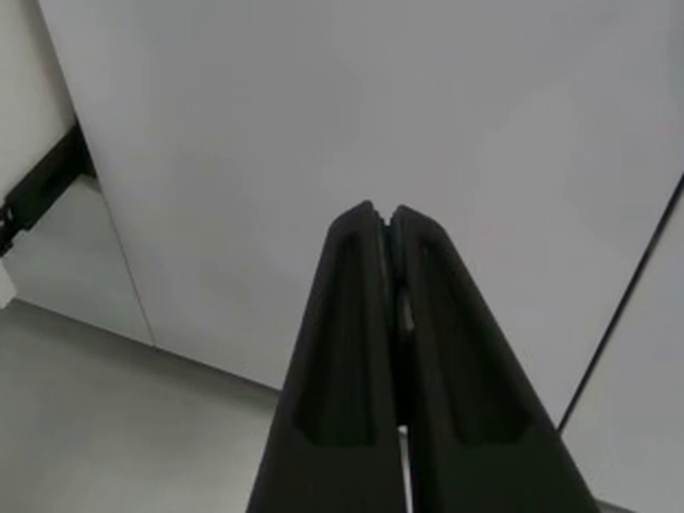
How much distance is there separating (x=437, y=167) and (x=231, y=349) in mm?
329

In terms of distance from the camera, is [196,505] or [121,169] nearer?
[121,169]

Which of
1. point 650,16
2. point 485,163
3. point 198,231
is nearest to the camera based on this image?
point 650,16

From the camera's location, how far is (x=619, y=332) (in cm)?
49.2

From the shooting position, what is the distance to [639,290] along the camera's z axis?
45.8 centimetres

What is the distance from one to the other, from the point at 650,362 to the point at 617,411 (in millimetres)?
71

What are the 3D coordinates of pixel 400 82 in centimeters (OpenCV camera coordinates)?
(3.2, -9.9, 40.3)

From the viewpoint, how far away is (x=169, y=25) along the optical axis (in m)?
0.427

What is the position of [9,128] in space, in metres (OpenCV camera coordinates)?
(-0.229, -0.088, 0.484)

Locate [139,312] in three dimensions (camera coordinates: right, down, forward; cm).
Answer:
(-19.8, 5.4, 69.1)

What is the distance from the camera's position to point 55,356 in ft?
2.742

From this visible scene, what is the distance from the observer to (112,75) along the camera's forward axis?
474 millimetres

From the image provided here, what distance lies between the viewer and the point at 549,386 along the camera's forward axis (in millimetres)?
562

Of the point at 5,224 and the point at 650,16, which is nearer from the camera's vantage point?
the point at 650,16

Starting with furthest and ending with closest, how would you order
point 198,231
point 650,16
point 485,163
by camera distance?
point 198,231 → point 485,163 → point 650,16

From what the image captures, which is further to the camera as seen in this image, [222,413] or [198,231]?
[222,413]

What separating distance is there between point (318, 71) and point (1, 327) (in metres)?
0.634

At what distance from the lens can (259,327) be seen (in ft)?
2.086

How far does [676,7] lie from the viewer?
325 millimetres

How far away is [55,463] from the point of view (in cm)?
75.2

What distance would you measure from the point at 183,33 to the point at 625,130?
0.261 m

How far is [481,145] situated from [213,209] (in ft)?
0.717

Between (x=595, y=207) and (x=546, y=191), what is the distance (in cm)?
2.9
